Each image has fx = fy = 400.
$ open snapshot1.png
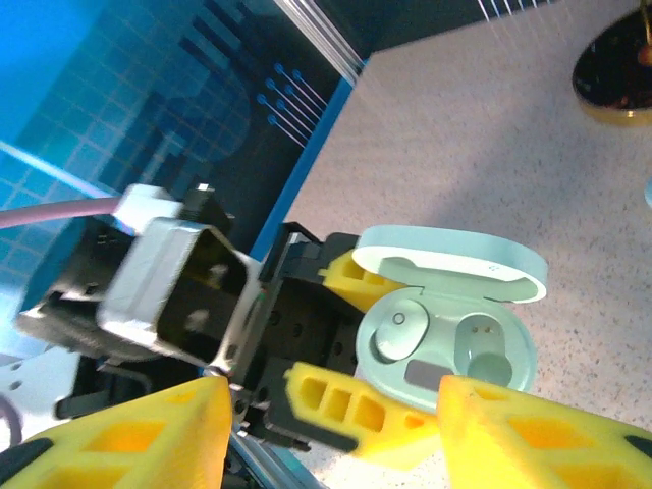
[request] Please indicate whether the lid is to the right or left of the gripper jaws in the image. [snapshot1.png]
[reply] right
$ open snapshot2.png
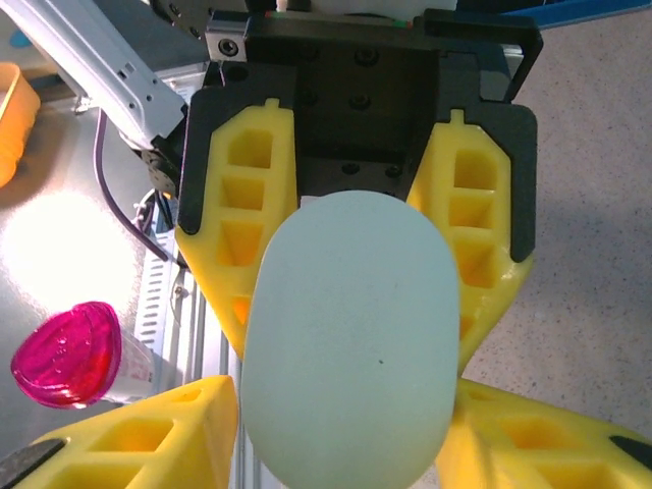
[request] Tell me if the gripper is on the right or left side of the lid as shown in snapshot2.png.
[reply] right
